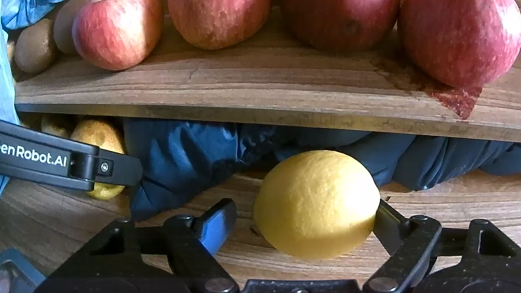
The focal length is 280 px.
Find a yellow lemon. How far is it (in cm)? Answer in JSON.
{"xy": [317, 205], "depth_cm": 10.9}
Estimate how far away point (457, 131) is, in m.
0.125
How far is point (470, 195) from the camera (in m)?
0.164
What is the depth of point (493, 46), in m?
0.098
